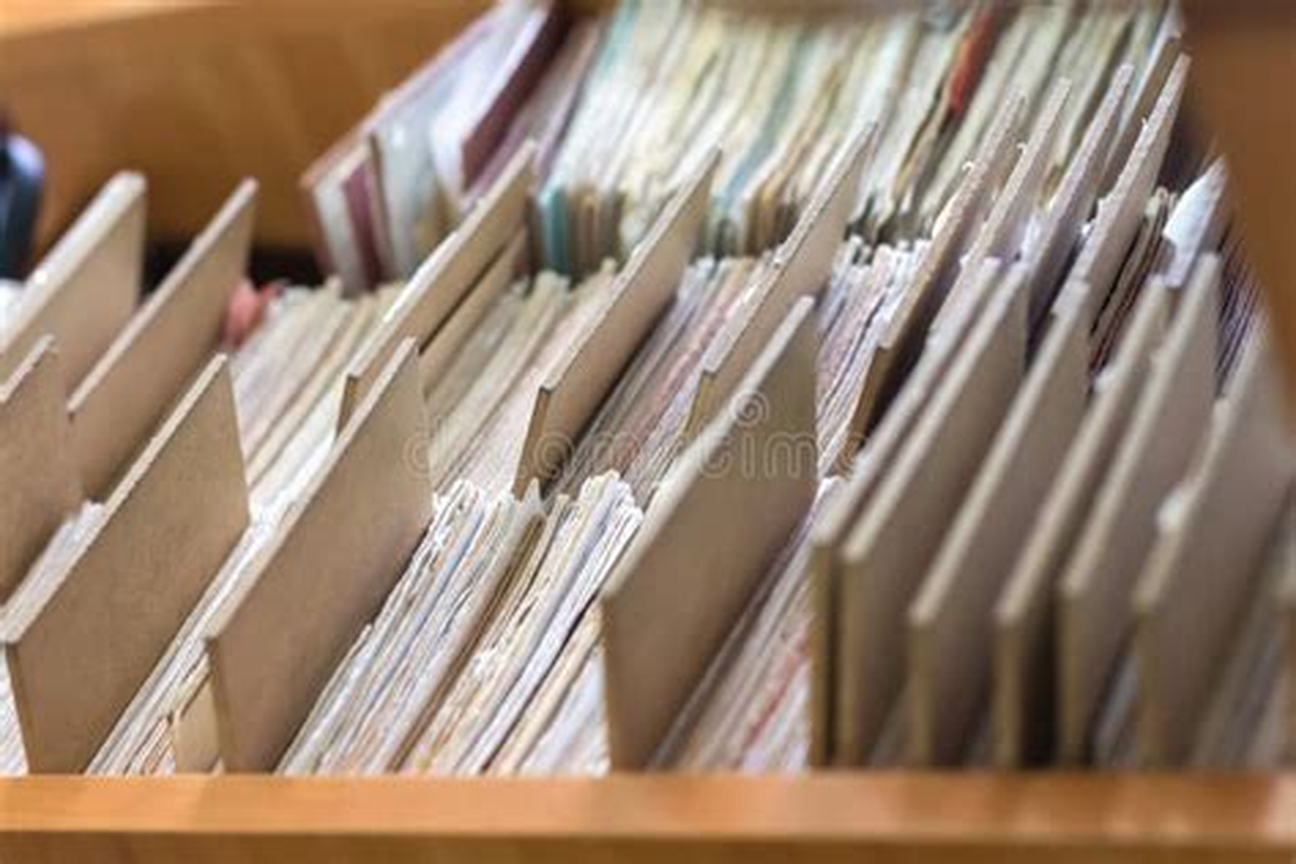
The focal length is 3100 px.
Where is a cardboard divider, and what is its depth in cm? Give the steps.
Location: (865, 493)
Opposite edges: (810, 756), (974, 280)
Span in pixels = sqrt((974 - 810)^2 + (756 - 280)^2) = 503 px
Physical span ≈ 21.5 cm
Distance from the camera = focal length * physical span / span in pixels = 3100 * 21.5 / 503 = 132.5 cm
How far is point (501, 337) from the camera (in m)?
1.743
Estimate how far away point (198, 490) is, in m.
1.564
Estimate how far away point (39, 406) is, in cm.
163.2
